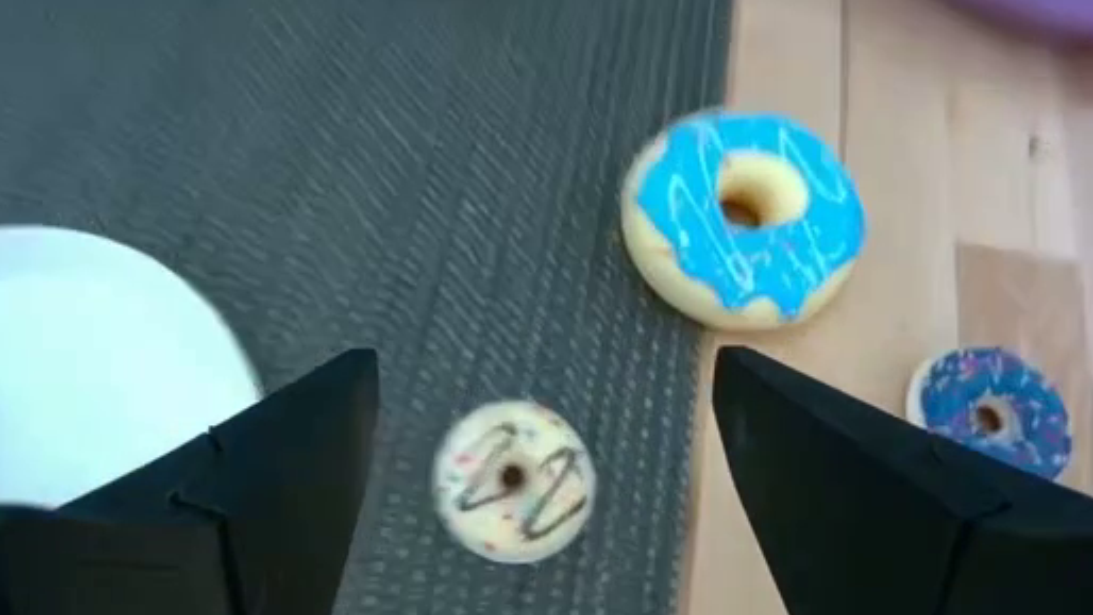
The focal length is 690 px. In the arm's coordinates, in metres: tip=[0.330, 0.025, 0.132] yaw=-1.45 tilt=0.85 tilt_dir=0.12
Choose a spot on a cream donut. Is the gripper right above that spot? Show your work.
Cream donut: pixel (517, 479)
Spot straight below the gripper: (524, 502)
Error right in the picture ≈ -0.002 m
Error up in the picture ≈ 0.006 m
Picture right, in the arm's axes = (cos(yaw), sin(yaw)) = (cos(-1.45), sin(-1.45)) = (0.121, -0.993)
Picture up, in the arm's axes = (-sin(yaw), cos(yaw)) = (0.993, 0.121)
Move = error right × picture right + error up × picture up = -0.002 × (0.121, -0.993) + 0.006 × (0.993, 0.121) = (0.006, 0.003) m
Goal = tip + move = (0.330, 0.025) + (0.006, 0.003) = (0.336, 0.028) m
Distance to move = √(0.006² + 0.003²) = 0.007 m
Lined up (within 0.02 m)? 0.007 < 0.02, so yes
